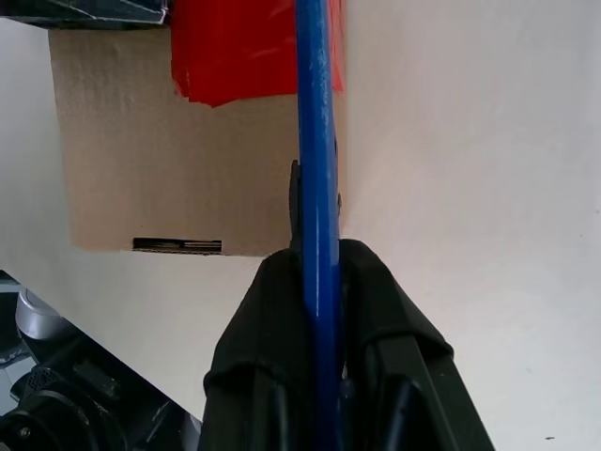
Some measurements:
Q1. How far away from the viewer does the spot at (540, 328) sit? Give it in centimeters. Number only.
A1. 18.4

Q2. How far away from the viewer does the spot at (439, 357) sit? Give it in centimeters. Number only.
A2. 6.2

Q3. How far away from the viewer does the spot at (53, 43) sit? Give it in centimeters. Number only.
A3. 11.5

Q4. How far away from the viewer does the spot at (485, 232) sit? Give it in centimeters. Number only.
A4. 18.1

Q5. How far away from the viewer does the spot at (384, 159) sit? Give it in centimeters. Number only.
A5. 18.4

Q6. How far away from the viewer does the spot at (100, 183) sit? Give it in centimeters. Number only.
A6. 12.0

